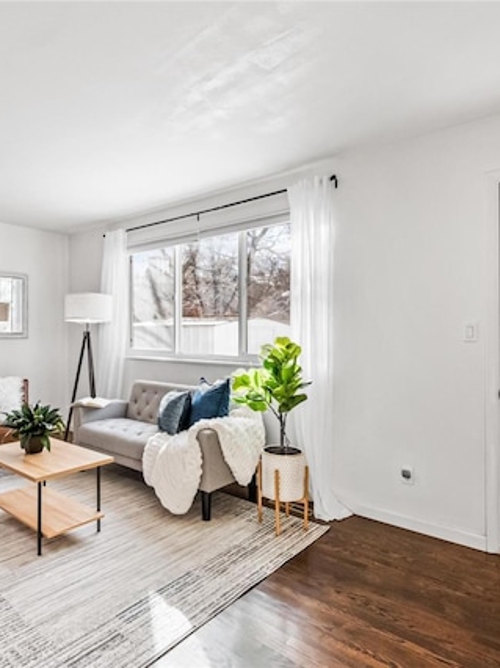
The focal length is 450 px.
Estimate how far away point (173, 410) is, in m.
3.605
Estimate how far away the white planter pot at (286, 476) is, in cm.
290.5
